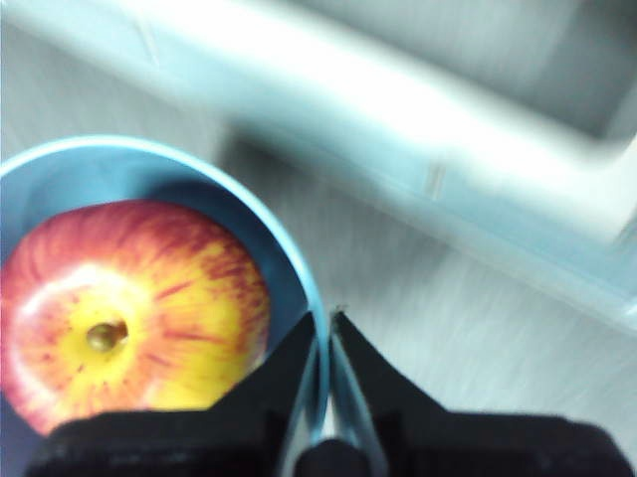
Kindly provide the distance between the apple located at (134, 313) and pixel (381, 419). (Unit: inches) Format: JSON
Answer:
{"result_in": 3.1}
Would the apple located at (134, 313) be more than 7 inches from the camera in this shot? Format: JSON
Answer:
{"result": false}
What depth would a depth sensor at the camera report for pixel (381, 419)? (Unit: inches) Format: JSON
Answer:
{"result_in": 2.8}
